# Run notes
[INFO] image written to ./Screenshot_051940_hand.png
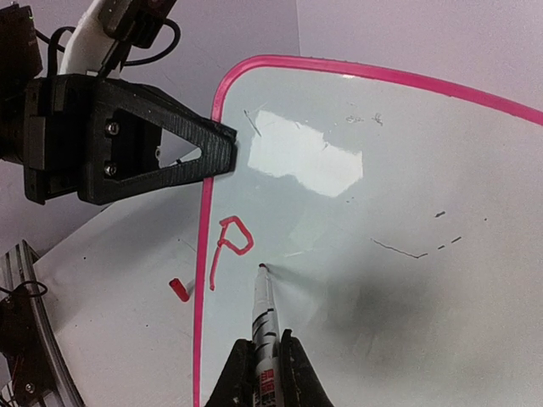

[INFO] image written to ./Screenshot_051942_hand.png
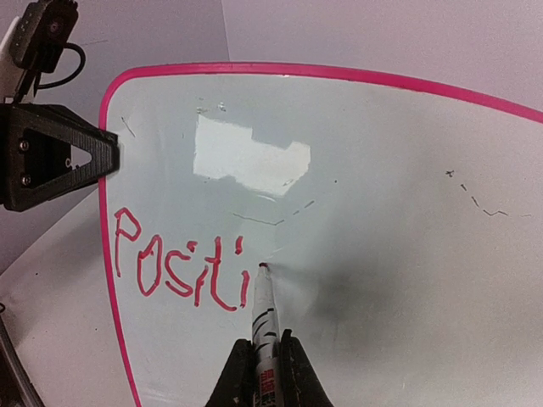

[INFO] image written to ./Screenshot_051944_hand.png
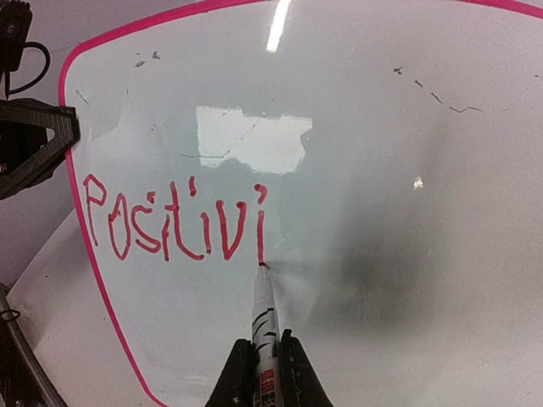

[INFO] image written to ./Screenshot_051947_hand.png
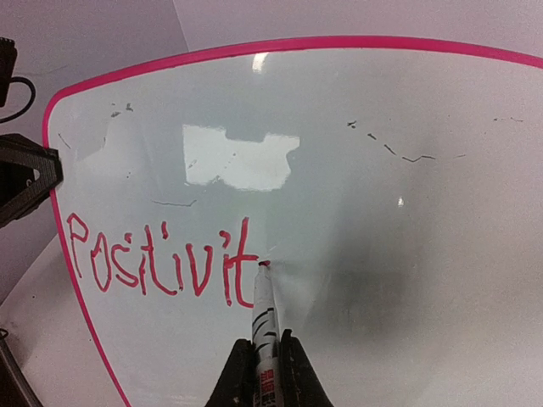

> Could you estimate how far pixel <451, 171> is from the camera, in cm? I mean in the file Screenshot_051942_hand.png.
Estimated at 11.6 centimeters.
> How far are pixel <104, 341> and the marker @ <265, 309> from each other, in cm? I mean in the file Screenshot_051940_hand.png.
Best guess: 31.8 centimeters.
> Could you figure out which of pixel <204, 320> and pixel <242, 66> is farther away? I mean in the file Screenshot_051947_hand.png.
My answer is pixel <204, 320>.
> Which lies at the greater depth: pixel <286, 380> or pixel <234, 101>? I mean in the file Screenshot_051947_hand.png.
That would be pixel <234, 101>.
